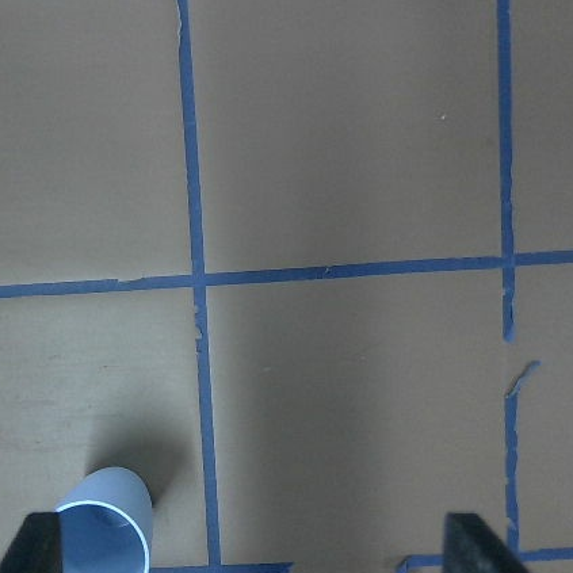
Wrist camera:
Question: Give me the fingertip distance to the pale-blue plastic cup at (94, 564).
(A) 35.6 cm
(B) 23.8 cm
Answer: (A) 35.6 cm

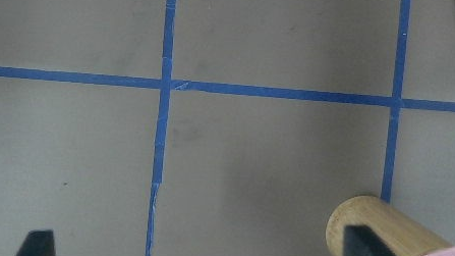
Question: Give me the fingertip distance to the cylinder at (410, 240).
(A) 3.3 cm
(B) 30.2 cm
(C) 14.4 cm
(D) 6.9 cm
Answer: (B) 30.2 cm

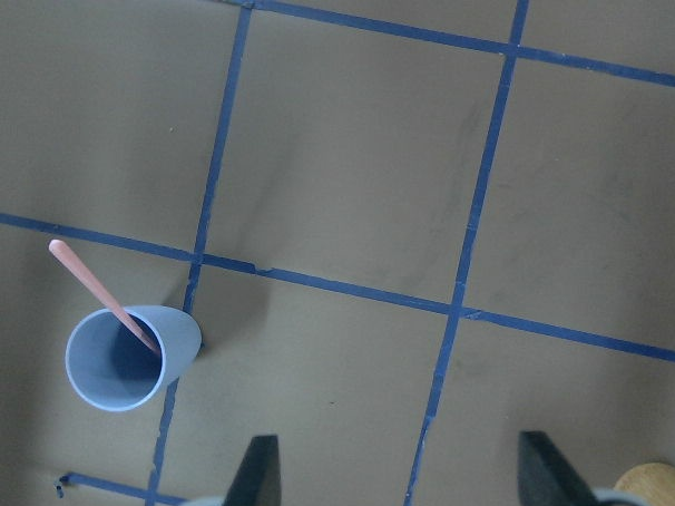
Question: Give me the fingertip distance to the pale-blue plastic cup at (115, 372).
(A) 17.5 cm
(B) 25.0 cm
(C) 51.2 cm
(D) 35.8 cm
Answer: (D) 35.8 cm

